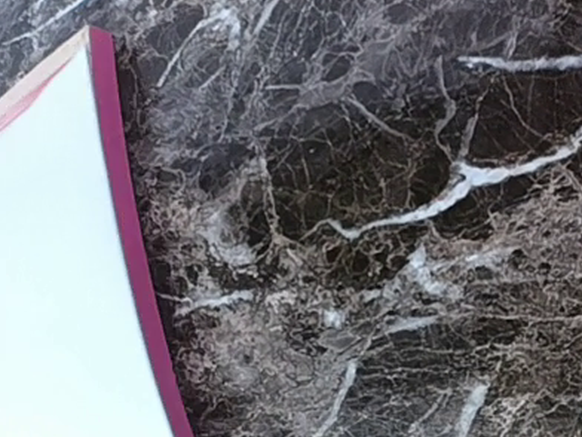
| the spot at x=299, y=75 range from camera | 21.9 cm |
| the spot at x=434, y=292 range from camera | 18.8 cm |
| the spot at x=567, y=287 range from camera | 16.4 cm |
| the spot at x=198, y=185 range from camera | 24.2 cm |
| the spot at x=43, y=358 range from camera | 28.9 cm |
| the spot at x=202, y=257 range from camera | 23.9 cm |
